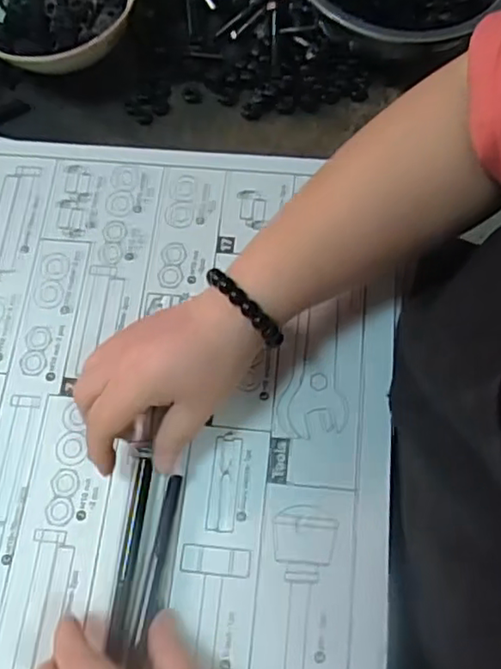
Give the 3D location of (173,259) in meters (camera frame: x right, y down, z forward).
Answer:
(-0.054, -0.052, 0.426)

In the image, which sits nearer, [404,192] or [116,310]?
[404,192]

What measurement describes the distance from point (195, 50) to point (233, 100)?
5.2 centimetres

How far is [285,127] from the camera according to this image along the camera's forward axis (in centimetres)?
48.8

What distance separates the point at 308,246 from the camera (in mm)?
348

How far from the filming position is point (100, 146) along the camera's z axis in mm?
458

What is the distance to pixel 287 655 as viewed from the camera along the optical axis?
0.34 metres

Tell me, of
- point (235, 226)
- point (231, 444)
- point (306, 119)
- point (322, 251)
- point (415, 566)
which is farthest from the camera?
point (306, 119)

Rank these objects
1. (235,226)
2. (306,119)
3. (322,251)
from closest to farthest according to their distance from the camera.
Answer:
(322,251)
(235,226)
(306,119)

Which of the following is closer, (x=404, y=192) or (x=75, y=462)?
(x=404, y=192)

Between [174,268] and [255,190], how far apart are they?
0.08 metres

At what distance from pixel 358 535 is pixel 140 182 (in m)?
0.28

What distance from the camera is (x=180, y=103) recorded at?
50.2 cm

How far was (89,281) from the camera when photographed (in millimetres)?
423

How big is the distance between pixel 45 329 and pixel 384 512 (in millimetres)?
245

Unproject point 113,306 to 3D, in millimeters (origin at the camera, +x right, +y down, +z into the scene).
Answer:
(-92, -19, 416)

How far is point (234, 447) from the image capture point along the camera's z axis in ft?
1.25

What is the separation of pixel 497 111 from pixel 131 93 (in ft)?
1.00

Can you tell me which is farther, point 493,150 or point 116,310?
point 116,310

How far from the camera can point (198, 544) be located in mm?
363

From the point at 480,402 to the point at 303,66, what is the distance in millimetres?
377

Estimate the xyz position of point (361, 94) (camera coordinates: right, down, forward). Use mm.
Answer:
(89, -193, 495)

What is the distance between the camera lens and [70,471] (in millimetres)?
379
